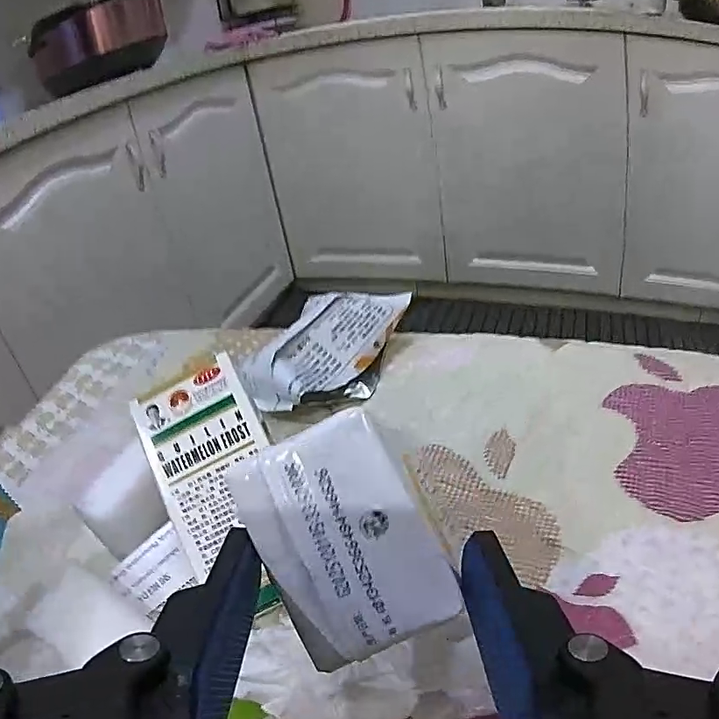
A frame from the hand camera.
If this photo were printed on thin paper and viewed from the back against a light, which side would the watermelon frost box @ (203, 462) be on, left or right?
Right
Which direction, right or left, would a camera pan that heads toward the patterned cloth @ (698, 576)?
Right
